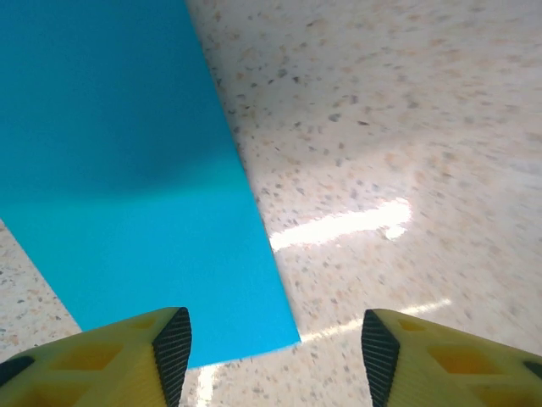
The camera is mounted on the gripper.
[request] How far forward must the end effector still travel before its fingertips draw even with the paper at (128,170)? Answer in a sentence.
[reply] The along-axis distance from the fingertips to the paper at (128,170) works out to 5.3cm.
[request] Does aligning the hand with the paper at (128,170) involve moving right? Answer yes or no.
[reply] No.
[request] In the wrist camera, up or down from the end effector centerline, how far is the paper at (128,170)? Answer in a sentence.
[reply] In the eye-in-hand camera, the up/down gap between the gripper's aim and the paper at (128,170) is 2.6cm up.
